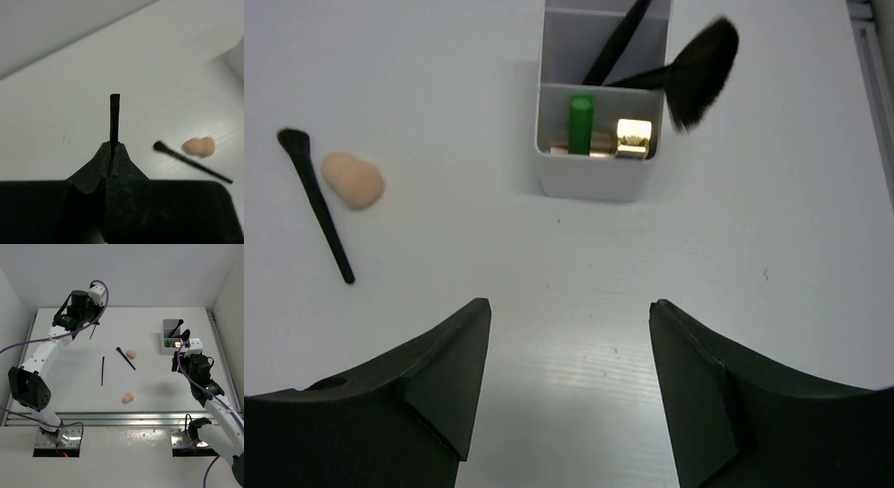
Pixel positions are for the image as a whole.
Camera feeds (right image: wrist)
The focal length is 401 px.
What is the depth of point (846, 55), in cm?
43.4
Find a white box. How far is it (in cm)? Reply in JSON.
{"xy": [594, 175], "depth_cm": 32.2}
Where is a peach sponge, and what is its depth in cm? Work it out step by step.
Pixel: (351, 179)
Opposite edges: (329, 154), (375, 201)
Apparent size = sqrt((375 - 329)^2 + (201 - 154)^2) = 66 px
True size ≈ 5.6 cm
Distance = focal length * true size / apparent size = 401 * 5.6 / 66 = 34.0 cm
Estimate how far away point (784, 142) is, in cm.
39.3
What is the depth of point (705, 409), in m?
0.089
